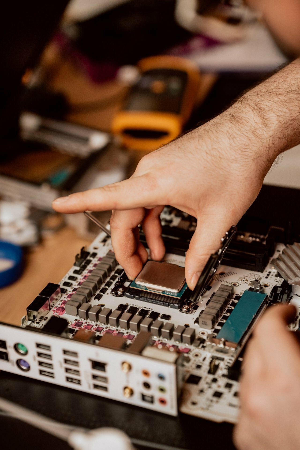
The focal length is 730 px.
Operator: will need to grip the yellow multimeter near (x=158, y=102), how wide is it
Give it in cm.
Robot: About 8.3 centimetres.
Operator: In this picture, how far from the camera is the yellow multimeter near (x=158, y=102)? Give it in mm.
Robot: 968 millimetres.
